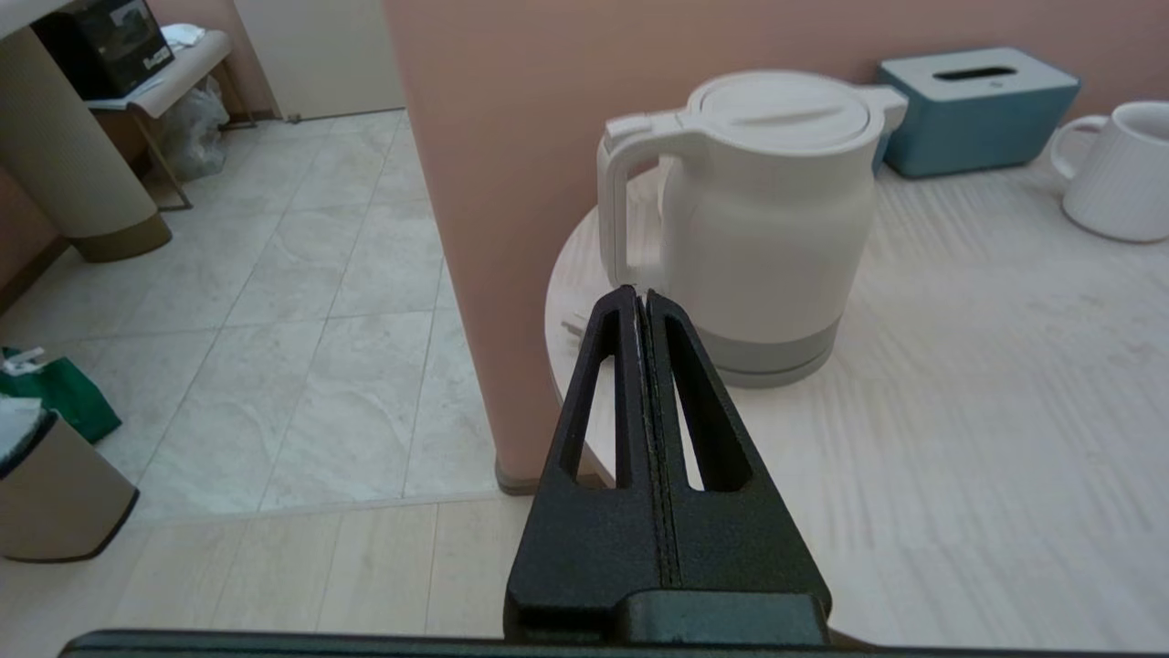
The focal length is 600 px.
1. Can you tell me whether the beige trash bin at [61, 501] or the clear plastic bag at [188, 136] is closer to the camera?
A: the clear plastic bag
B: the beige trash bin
B: the beige trash bin
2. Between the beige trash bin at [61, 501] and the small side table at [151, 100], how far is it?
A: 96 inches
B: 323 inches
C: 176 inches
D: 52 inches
D: 52 inches
